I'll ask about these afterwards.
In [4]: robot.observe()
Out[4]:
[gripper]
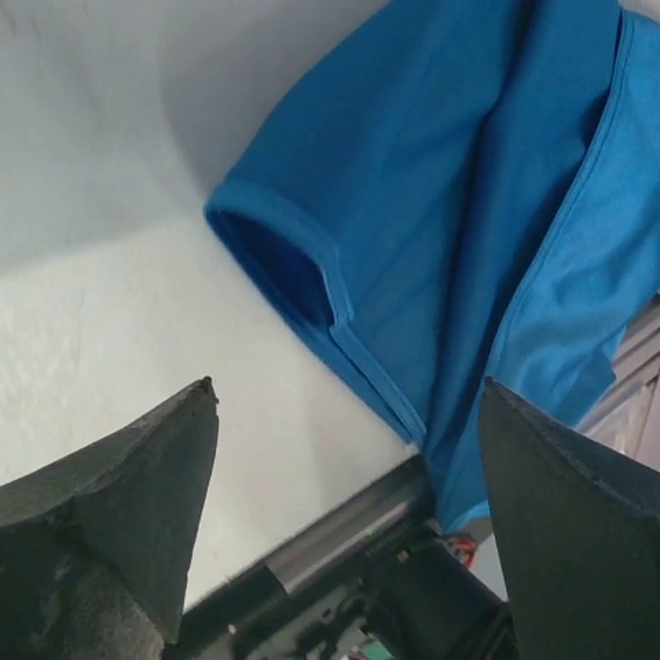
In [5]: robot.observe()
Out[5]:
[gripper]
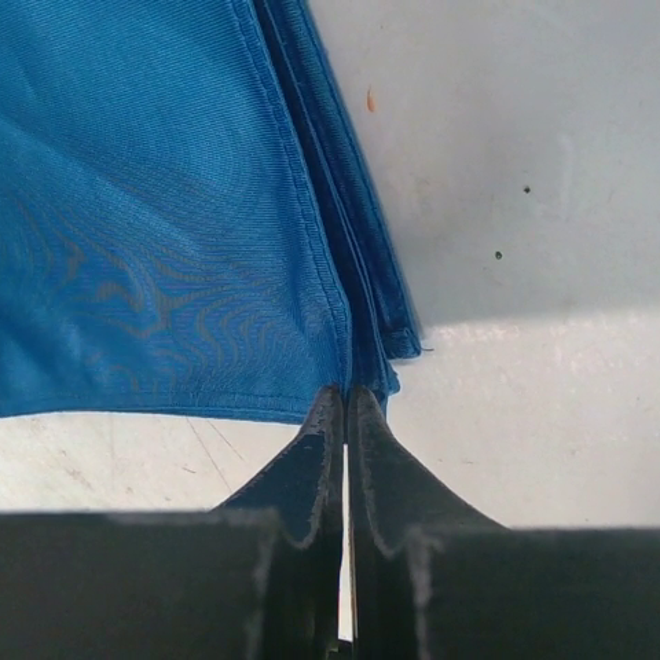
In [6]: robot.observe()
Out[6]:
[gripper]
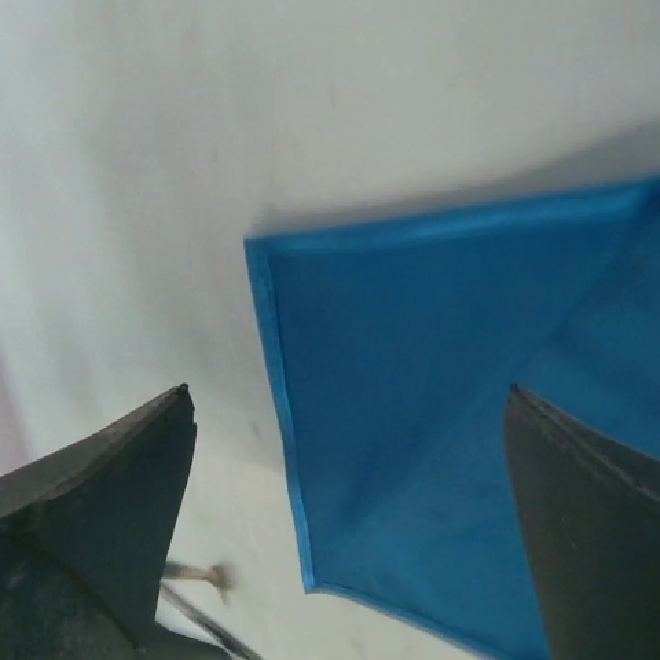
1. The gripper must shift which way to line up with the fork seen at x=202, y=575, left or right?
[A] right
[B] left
[B]
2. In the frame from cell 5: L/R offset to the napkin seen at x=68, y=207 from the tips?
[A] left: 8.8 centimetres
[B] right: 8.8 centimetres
[A]
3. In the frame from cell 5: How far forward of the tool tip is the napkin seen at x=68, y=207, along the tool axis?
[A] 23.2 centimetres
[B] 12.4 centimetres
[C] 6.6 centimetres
[C]
